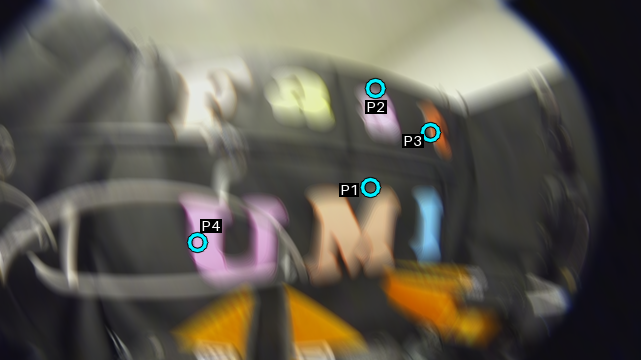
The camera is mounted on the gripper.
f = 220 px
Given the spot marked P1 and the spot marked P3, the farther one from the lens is the spot marked P3.
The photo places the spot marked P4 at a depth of 54.1 cm.
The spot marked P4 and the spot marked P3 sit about 116.1 cm from each other.
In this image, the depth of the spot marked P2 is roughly 97.5 cm.
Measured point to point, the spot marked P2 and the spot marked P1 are 58.2 cm apart.
